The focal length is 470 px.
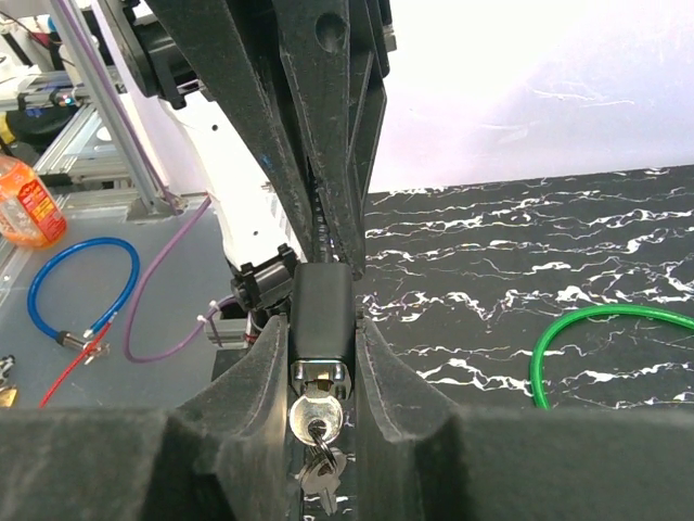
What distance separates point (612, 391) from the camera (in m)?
0.541

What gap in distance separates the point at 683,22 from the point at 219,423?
0.863 metres

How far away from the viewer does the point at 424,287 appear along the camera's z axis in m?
0.673

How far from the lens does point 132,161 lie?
779mm

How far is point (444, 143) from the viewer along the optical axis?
2.678 ft

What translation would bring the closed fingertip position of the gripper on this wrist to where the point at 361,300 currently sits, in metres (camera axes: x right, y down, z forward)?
(0.033, 0.037, 0.519)

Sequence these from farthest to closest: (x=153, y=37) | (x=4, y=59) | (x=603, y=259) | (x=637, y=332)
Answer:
(x=4, y=59)
(x=603, y=259)
(x=637, y=332)
(x=153, y=37)

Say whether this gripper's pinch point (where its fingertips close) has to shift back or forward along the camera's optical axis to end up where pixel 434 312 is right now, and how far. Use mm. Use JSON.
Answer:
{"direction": "forward", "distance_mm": 492}

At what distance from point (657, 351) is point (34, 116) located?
1391mm

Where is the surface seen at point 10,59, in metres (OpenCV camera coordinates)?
(-0.860, -0.514, 1.163)

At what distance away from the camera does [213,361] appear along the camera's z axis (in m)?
0.614

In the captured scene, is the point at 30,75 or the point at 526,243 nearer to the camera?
the point at 526,243

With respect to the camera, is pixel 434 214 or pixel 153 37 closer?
pixel 153 37

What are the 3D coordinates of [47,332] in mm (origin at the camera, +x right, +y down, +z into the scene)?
(-434, 104, 659)

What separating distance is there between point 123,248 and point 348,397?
2.526ft

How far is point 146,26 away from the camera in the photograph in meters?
0.390

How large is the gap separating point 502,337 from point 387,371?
0.545 metres

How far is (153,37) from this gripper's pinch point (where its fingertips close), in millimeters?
350

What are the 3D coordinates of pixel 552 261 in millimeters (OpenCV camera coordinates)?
(296, 1, 686)

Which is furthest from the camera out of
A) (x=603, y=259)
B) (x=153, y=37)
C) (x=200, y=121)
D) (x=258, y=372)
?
(x=603, y=259)

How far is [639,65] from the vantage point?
72.0 cm

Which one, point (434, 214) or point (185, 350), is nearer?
point (185, 350)

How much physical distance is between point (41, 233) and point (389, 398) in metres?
0.877

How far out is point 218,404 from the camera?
0.078 meters

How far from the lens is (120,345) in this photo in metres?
0.646

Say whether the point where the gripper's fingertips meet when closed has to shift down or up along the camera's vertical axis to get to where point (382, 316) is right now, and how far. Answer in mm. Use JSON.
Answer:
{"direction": "down", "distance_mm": 57}

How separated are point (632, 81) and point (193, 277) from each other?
2.446ft
